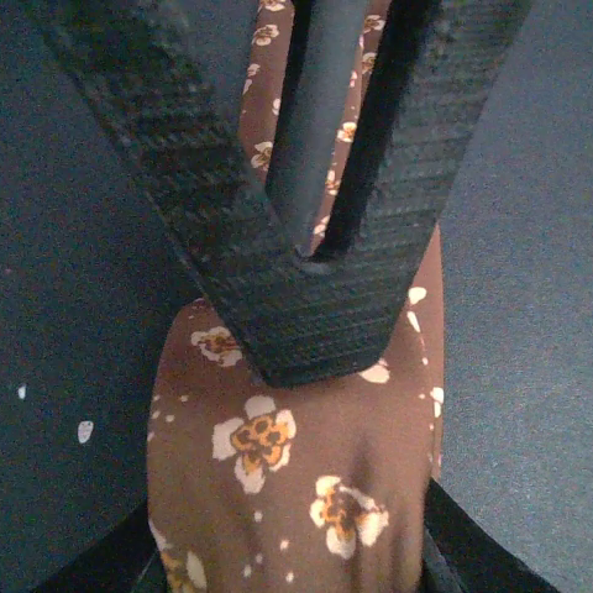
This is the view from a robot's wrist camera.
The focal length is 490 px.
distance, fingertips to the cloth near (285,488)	4 centimeters
